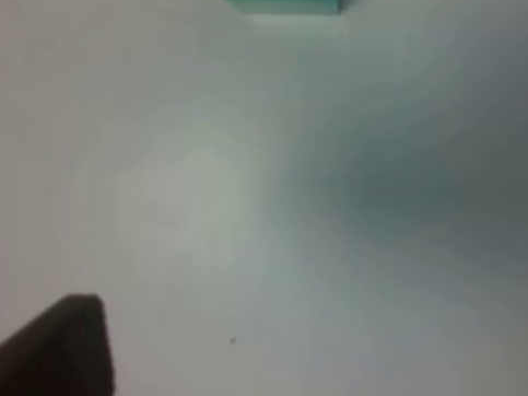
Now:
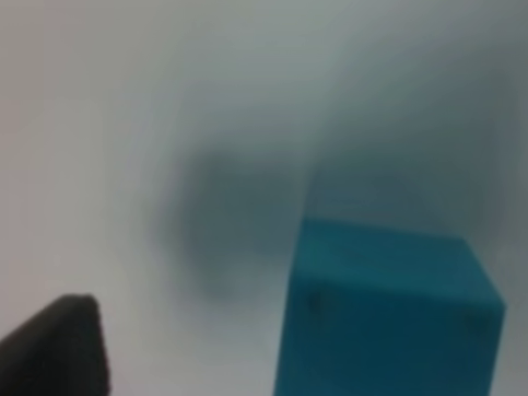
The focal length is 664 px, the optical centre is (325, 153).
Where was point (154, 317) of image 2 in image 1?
out of view
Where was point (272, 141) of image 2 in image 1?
out of view
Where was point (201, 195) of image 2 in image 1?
out of view
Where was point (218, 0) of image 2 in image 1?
out of view
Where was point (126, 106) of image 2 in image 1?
out of view
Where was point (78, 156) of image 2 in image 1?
out of view
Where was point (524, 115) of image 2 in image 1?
out of view
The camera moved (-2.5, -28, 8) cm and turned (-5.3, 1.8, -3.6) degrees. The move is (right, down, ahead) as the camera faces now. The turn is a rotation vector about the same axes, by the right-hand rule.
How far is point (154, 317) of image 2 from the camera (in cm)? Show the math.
Same point in image 1: out of view, so can't triangulate
Depth by eye ~ 15.7 cm
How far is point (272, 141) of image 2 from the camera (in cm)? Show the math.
Same point in image 1: out of view, so can't triangulate
Depth by eye ~ 15.2 cm
